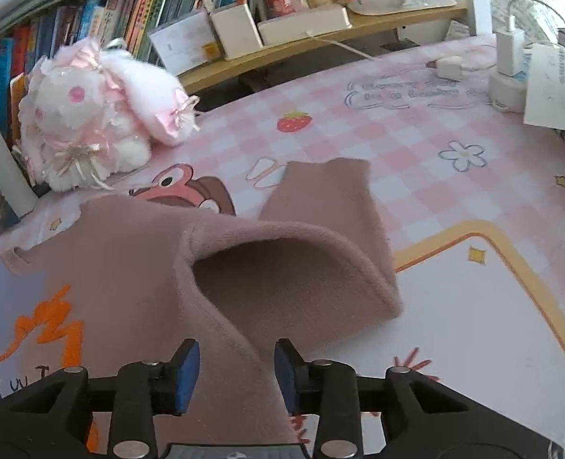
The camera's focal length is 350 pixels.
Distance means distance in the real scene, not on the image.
Prompt: Calculate the distance from the spot at column 233, row 158 to the spot at column 31, row 309. No need to be exact. Tell me briefly.
Response: Looks like 250mm.

Prompt: Please report the distance between the lens and the spot at column 233, row 158. No need to be exact. Answer in a sentence.
Response: It's roughly 348mm from the lens.

Prompt: Report the depth value at the spot at column 130, row 38. No need to be exact. Answer in a sentence.
Response: I'd say 419mm.

Prompt: Tell which is farther away: the spot at column 477, row 147 or the spot at column 352, row 72. Answer in a sentence.
Response: It would be the spot at column 352, row 72.

Prompt: What's the camera's distance to the spot at column 31, row 309? No need to be exact. Tell me briefly.
Response: 263mm or so.

Prompt: Depth reading at the spot at column 175, row 169? No need to be exact. Tell me briefly.
Response: 364mm or so.

